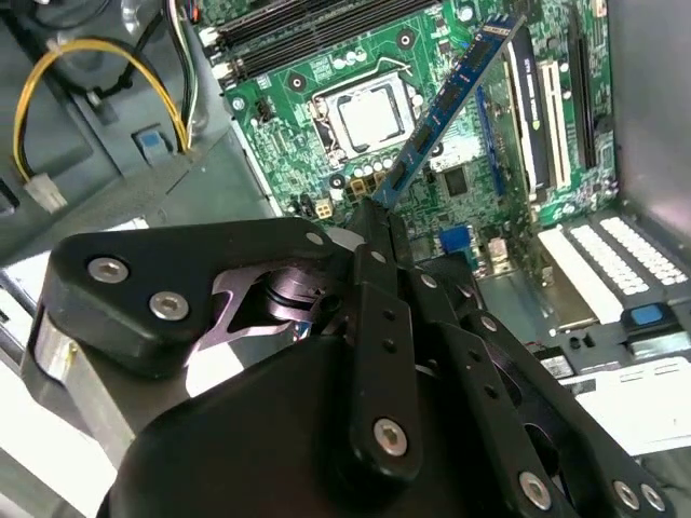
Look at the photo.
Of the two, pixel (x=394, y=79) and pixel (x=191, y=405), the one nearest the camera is pixel (x=191, y=405).
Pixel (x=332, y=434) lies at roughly 67 mm from the camera.
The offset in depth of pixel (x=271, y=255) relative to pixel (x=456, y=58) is -173 mm.
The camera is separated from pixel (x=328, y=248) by 118 mm.
